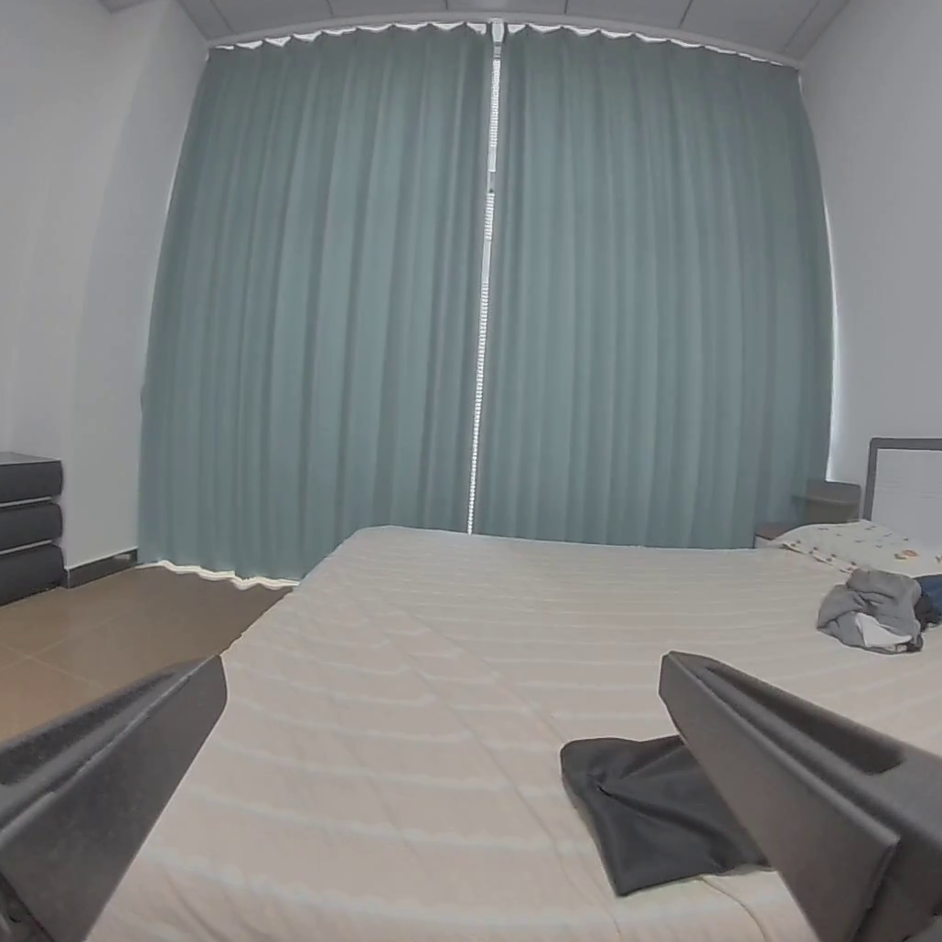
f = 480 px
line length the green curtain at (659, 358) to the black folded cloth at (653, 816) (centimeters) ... 188
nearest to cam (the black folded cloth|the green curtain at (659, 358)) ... black folded cloth
